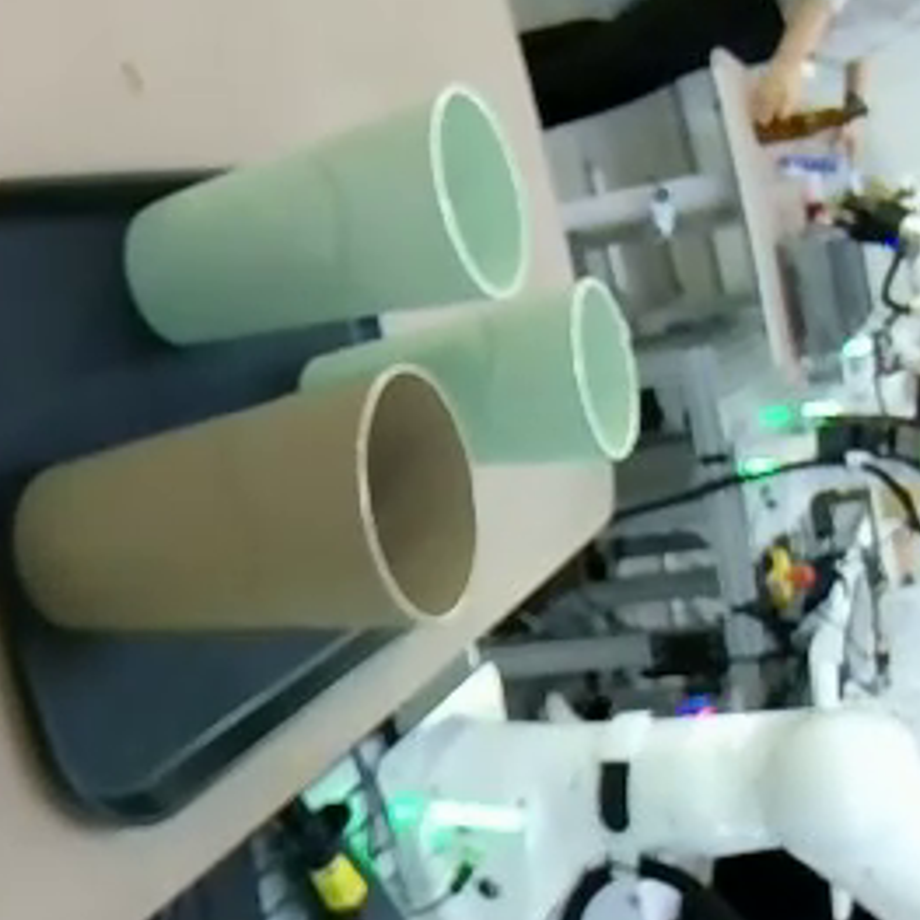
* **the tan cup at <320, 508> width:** 7.1 centimeters
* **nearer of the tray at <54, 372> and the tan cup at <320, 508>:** The tan cup
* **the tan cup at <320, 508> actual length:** 16.8 centimeters
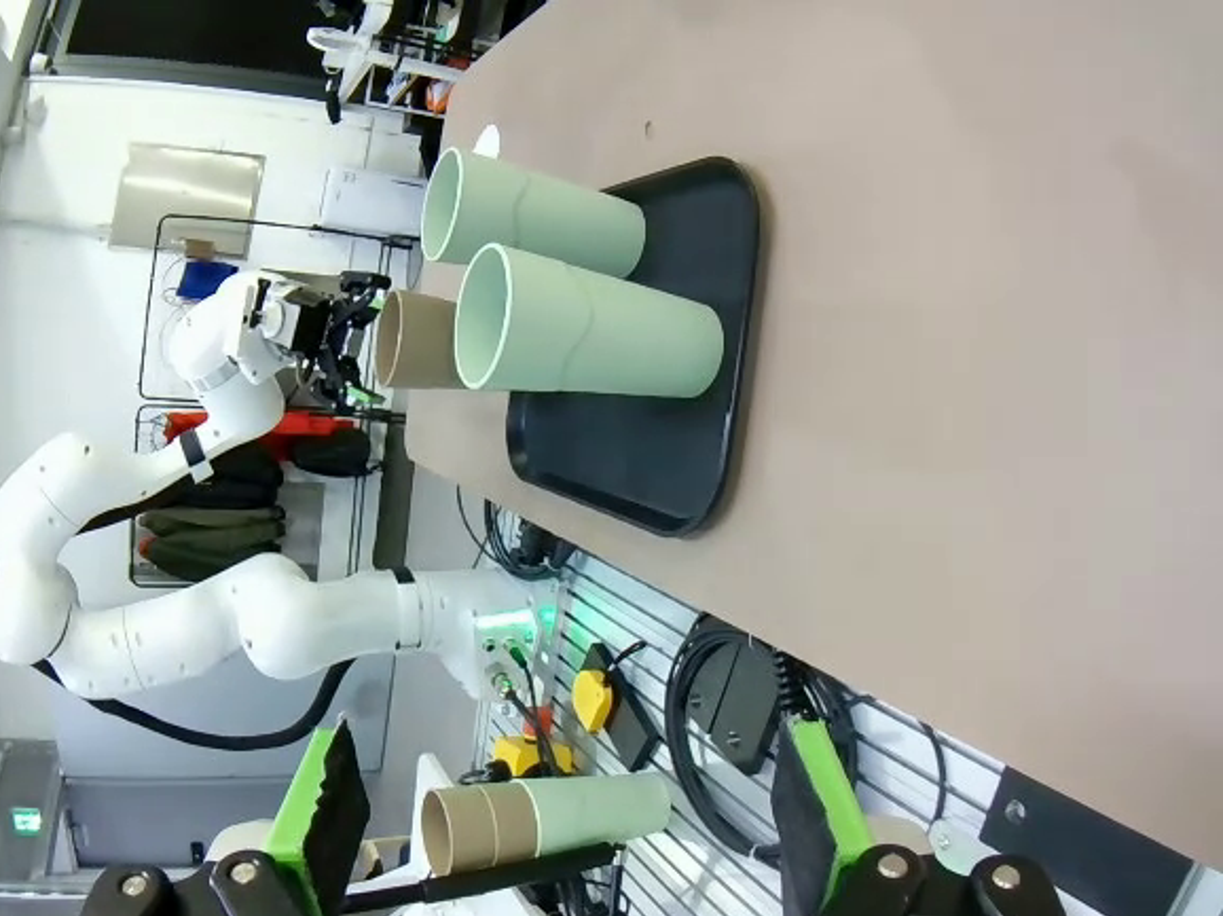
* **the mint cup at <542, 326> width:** 7.2 centimeters
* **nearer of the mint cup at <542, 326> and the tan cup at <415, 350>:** The mint cup
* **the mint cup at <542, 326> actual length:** 17.2 centimeters
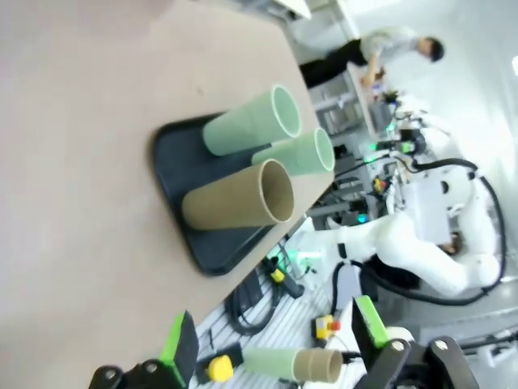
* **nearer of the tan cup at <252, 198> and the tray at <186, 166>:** The tan cup
